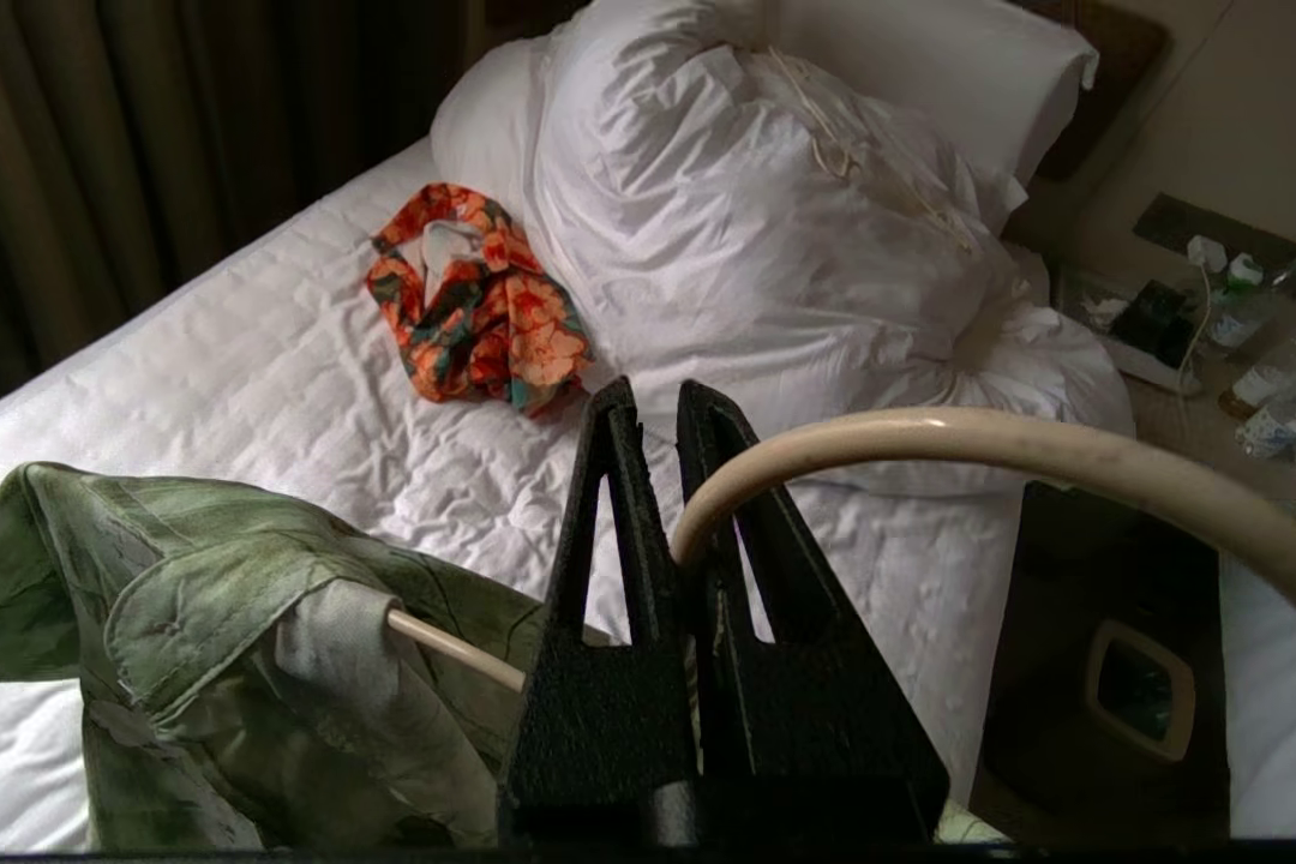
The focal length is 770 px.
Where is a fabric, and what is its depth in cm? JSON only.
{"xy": [480, 316], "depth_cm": 100.4}
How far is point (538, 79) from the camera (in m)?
1.190
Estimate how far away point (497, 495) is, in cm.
95.8
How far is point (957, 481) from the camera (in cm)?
103.5
